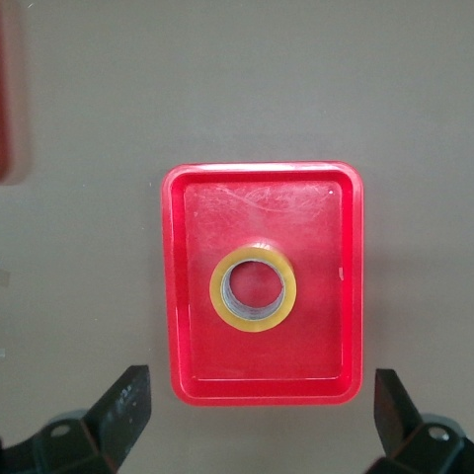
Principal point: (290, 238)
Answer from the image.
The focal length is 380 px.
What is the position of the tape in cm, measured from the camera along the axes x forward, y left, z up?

(49.7, 4.8, -11.1)

